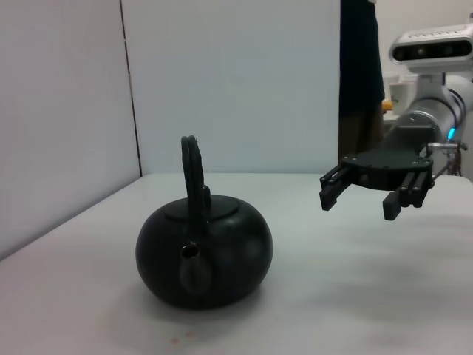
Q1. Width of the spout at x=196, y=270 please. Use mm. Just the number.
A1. 24

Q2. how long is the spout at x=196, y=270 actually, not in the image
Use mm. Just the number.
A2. 41

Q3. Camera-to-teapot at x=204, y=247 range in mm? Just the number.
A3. 368

